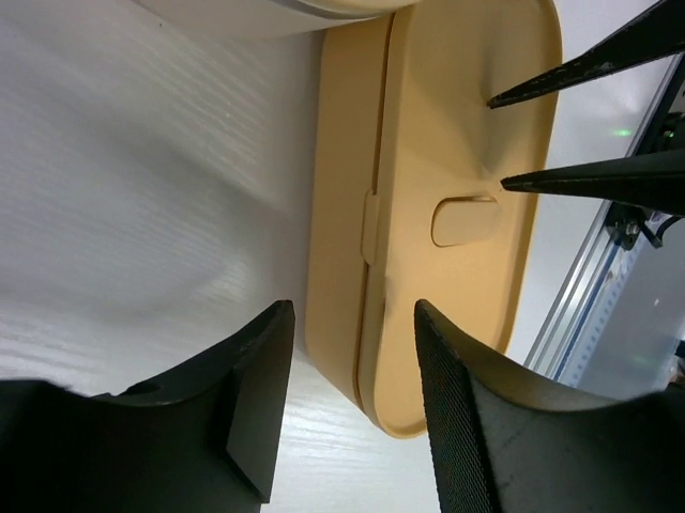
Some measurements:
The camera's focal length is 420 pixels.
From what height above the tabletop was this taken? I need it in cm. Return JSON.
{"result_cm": 14.8}

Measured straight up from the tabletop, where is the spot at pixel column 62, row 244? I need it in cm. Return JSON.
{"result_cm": 0.0}

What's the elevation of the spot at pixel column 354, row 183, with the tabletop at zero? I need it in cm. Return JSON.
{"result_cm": 3.0}

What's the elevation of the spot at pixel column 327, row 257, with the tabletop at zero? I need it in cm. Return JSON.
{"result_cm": 1.7}

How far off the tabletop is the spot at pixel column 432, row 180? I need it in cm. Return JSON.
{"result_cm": 4.5}

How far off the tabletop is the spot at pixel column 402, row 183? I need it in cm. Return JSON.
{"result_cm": 4.6}

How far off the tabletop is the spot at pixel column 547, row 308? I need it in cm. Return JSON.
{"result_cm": 0.0}

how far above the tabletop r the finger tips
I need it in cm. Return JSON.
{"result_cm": 4.3}

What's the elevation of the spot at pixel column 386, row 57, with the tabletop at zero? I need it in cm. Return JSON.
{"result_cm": 3.9}

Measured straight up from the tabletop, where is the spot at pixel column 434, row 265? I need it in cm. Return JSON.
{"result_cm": 4.5}

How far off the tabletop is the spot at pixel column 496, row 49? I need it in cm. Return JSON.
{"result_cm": 4.4}

